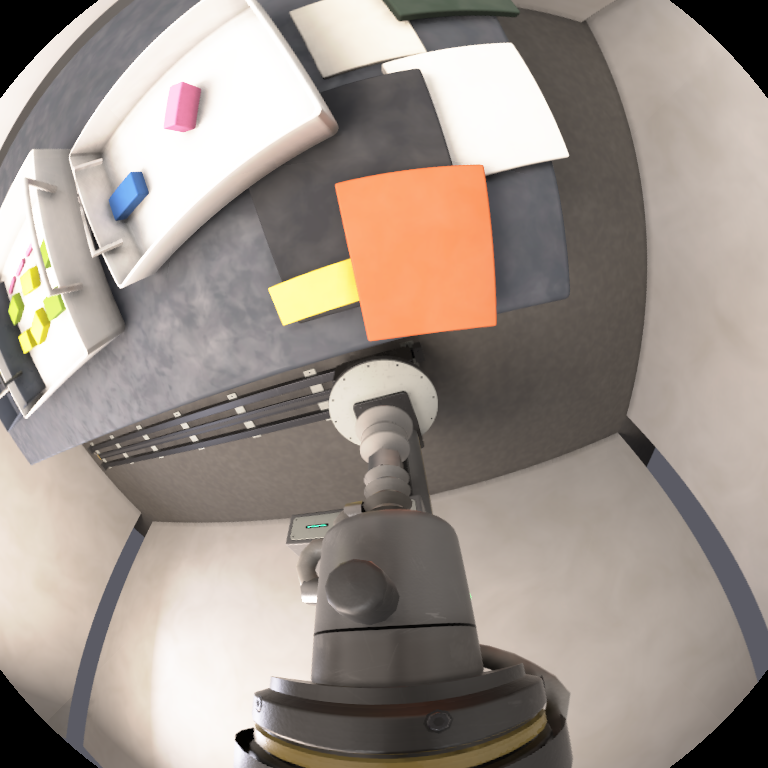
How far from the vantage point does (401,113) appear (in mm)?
201

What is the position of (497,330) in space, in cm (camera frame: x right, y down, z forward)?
(52.0, -24.5, 123.8)

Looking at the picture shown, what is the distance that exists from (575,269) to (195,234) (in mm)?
1440

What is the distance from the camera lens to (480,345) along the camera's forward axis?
1.275m

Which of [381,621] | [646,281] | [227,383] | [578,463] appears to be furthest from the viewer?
[578,463]

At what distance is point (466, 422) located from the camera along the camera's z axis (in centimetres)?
150.3

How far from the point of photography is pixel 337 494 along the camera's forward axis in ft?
5.836

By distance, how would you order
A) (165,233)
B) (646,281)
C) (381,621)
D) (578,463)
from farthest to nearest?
(578,463) > (646,281) > (165,233) > (381,621)

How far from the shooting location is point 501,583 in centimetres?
116.2

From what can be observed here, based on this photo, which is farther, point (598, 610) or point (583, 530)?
point (583, 530)

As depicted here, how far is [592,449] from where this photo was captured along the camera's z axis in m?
1.634

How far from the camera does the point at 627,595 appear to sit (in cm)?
78.6

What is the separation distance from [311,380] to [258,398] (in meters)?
0.304

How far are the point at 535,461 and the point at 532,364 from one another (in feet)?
2.536

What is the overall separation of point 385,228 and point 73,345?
2.078 ft

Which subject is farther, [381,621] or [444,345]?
[444,345]

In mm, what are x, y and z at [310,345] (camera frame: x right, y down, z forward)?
(-98, -52, 376)

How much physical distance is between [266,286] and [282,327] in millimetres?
59

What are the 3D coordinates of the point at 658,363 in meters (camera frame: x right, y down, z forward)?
(1.620, -0.121, 1.152)

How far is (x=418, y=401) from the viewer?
1118 millimetres

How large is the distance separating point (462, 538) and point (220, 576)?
1.730 m

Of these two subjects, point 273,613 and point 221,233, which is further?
point 273,613

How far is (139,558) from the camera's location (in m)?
1.710
